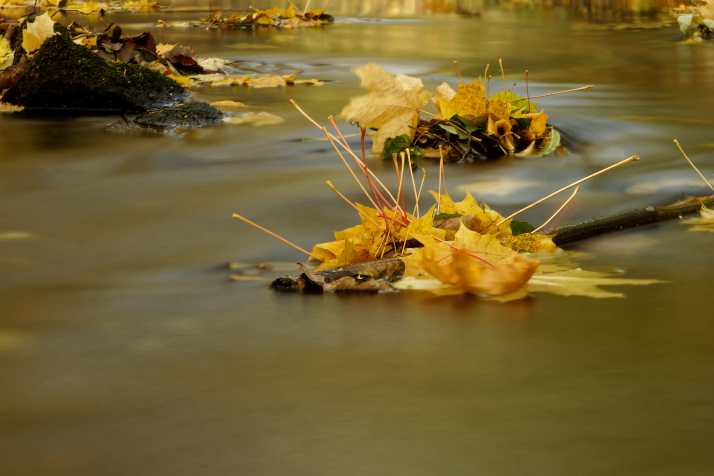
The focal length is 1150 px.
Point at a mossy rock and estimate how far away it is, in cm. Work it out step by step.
Position in the image: (174, 117)
Edges: (110, 126), (223, 112)
Span in pixels = sqrt((223 - 110)^2 + (126 - 112)^2) = 114 px
True span ≈ 20.1 cm
Depth = focal length * true span / span in pixels = 1150 * 20.1 / 114 = 202.8 cm
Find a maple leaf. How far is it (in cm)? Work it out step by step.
Position in the image: (582, 283)
Edges: (527, 283), (665, 282)
Span in pixels = sqrt((665 - 527)^2 + (283 - 282)^2) = 138 px
True span ≈ 13.9 cm
Depth = focal length * true span / span in pixels = 1150 * 13.9 / 138 = 115.8 cm
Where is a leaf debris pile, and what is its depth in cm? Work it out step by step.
Position in the image: (430, 239)
Edges: (236, 214), (645, 283)
Span in pixels = sqrt((645 - 236)^2 + (283 - 214)^2) = 415 px
True span ≈ 42.3 cm
Depth = focal length * true span / span in pixels = 1150 * 42.3 / 415 = 117.2 cm
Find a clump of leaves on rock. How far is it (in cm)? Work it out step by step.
Position in the image: (452, 120)
Edges: (349, 103), (559, 135)
Span in pixels = sqrt((559 - 349)^2 + (135 - 103)^2) = 212 px
True span ≈ 32.1 cm
Depth = focal length * true span / span in pixels = 1150 * 32.1 / 212 = 174.1 cm
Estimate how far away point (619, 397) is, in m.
0.97
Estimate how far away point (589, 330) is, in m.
1.07
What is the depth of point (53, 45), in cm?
213.0
